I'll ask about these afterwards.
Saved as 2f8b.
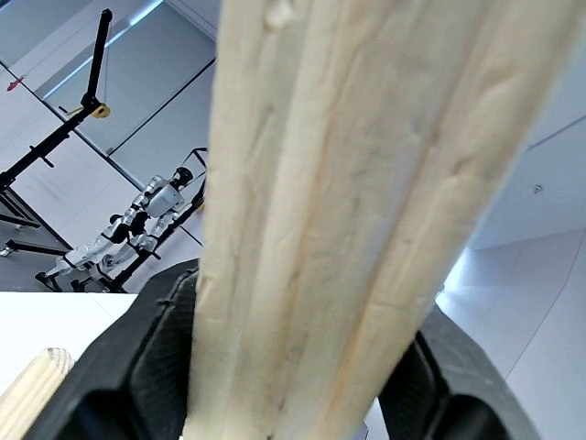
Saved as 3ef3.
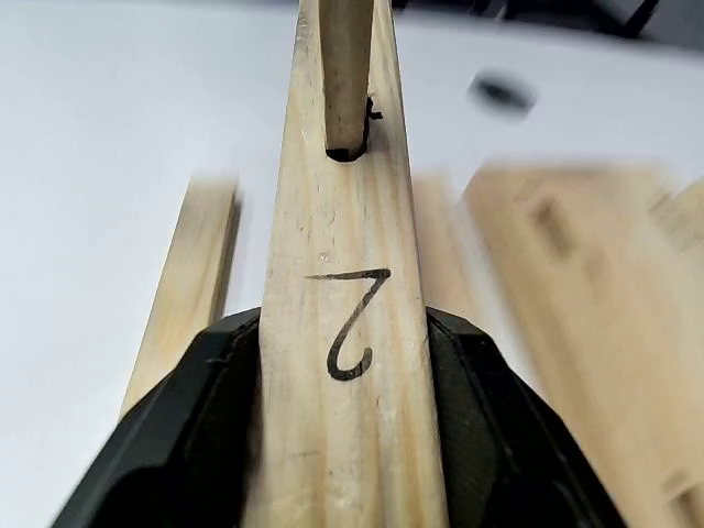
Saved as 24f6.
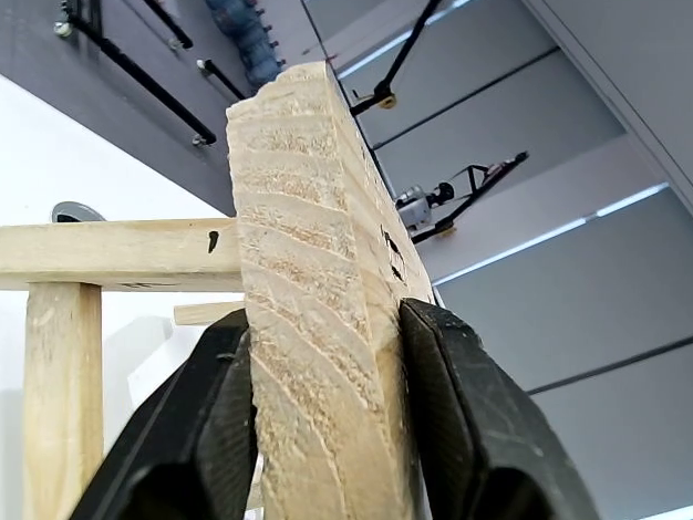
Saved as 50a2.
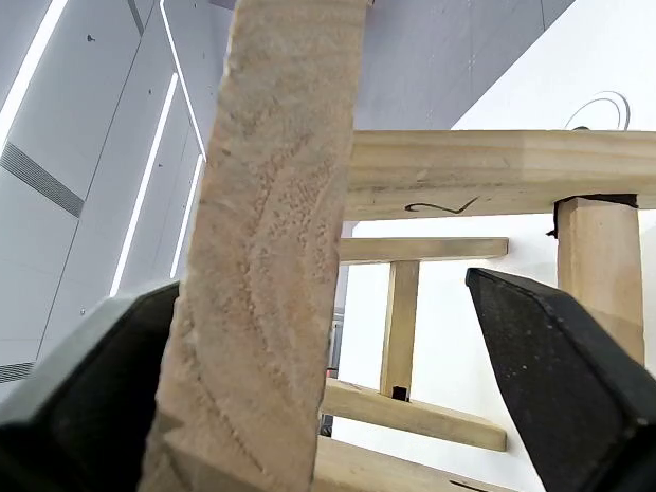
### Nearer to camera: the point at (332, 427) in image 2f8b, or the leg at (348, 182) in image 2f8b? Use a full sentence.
Of the point at (332, 427) in image 2f8b and the leg at (348, 182) in image 2f8b, the shallower in depth is the leg at (348, 182) in image 2f8b.

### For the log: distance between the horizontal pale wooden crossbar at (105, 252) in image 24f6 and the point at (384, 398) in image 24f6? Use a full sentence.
The distance from the horizontal pale wooden crossbar at (105, 252) in image 24f6 to the point at (384, 398) in image 24f6 is 4.0 in.

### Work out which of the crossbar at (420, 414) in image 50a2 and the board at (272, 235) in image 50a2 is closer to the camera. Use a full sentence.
Comparing how far the crossbar at (420, 414) in image 50a2 and the board at (272, 235) in image 50a2 are from the camera, the nearer is the board.

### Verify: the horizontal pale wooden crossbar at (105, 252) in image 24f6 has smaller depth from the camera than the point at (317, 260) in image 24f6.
no

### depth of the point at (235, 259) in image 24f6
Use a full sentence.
Along the camera's viewing axis, the point at (235, 259) in image 24f6 is 3.8 in out.

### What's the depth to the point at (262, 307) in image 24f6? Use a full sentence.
Measured from the camera, the point at (262, 307) in image 24f6 is 2.9 in away.

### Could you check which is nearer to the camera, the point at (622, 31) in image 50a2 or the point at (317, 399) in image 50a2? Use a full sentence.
Between the point at (622, 31) in image 50a2 and the point at (317, 399) in image 50a2, the one that comes first in depth is the point at (317, 399) in image 50a2.

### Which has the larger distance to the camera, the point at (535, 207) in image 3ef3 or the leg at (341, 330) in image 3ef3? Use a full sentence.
Between the point at (535, 207) in image 3ef3 and the leg at (341, 330) in image 3ef3, the more distant from the lens is the point at (535, 207) in image 3ef3.

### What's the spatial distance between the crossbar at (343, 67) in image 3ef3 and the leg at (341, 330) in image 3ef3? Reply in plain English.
Straight-line distance, the crossbar at (343, 67) in image 3ef3 to the leg at (341, 330) in image 3ef3: 2.4 in.

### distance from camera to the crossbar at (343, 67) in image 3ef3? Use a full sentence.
The range from the camera to the crossbar at (343, 67) in image 3ef3 is 3.1 in.

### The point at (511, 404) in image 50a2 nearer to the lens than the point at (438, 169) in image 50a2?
yes

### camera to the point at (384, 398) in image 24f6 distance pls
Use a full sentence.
Relative to the camera, the point at (384, 398) in image 24f6 sits at a depth of 2.5 in.

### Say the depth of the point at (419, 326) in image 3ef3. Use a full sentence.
Seen from the camera, the point at (419, 326) in image 3ef3 lies at a depth of 3.1 in.

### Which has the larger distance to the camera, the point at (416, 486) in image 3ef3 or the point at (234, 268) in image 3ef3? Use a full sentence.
Between the point at (234, 268) in image 3ef3 and the point at (416, 486) in image 3ef3, the one that lies farther from the camera is the point at (234, 268) in image 3ef3.

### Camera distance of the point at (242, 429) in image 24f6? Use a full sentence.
Relative to the camera, the point at (242, 429) in image 24f6 sits at a depth of 2.5 in.

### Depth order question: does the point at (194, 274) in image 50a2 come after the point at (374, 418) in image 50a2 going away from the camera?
no

